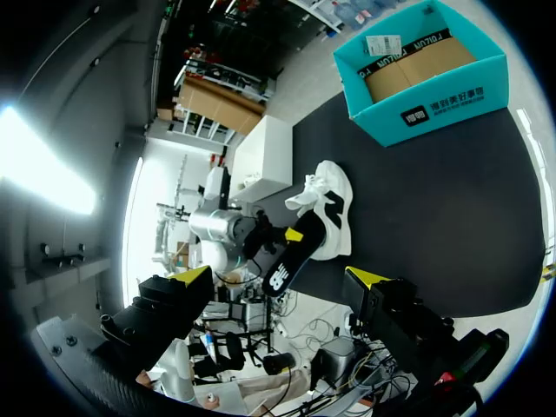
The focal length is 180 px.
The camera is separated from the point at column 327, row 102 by 62cm.
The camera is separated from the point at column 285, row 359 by 145cm.
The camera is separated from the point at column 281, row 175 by 71cm.
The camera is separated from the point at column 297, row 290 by 60cm.
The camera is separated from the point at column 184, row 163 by 388cm.
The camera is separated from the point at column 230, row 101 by 306cm.
